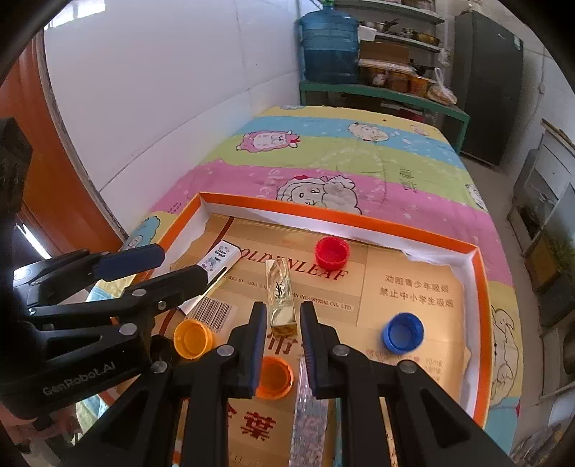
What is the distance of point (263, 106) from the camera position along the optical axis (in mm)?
545

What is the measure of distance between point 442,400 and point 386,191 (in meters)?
0.26

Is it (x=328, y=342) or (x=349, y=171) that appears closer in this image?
(x=328, y=342)

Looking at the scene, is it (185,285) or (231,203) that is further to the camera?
(231,203)

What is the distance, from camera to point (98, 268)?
0.11 m

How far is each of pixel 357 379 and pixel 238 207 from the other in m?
0.20

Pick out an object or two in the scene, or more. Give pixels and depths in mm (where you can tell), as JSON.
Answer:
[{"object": "gold YSL box", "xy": [279, 296], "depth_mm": 156}, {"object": "white box", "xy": [219, 257], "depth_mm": 191}, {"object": "clear tube", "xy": [311, 413]}]

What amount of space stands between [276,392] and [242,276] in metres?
0.10

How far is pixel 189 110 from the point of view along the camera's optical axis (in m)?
0.30

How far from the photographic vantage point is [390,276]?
17.9cm

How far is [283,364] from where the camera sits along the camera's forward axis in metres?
0.13

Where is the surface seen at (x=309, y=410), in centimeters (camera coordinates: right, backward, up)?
(1.5, -10.6, -9.4)

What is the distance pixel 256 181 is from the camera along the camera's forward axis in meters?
0.29

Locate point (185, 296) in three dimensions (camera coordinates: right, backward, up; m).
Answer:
(-0.057, -0.114, -0.026)

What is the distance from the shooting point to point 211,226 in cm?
23.6

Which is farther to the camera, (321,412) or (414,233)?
(414,233)

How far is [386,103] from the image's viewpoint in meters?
1.28

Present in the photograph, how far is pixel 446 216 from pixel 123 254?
0.34 m
